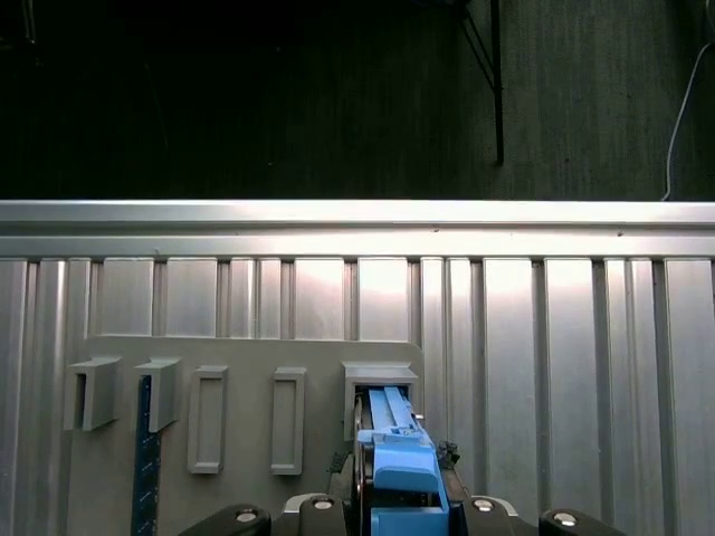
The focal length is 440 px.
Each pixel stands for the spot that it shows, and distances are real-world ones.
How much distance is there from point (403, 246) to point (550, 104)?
3.506ft

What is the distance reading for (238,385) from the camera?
0.257 m

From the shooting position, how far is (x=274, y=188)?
1.102 metres

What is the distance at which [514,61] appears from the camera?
1.145 meters

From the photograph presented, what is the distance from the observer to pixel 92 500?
0.834 feet

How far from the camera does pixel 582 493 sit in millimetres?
272

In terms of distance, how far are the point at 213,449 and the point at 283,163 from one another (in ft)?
3.087

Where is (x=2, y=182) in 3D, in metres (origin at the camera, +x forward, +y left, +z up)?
(1.087, 0.884, 0.226)

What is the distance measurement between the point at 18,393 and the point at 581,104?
128.7cm

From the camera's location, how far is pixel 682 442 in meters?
0.276

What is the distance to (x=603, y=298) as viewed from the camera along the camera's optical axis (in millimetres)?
282

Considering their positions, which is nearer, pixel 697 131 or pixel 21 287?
pixel 21 287

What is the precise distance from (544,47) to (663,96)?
0.338 m

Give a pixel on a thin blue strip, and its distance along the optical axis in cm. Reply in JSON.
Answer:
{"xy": [143, 458], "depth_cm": 23.7}

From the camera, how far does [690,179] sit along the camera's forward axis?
113.7 cm

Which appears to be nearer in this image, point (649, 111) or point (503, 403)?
point (503, 403)

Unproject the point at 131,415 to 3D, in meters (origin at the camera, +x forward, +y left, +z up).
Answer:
(0.256, 0.132, -0.083)
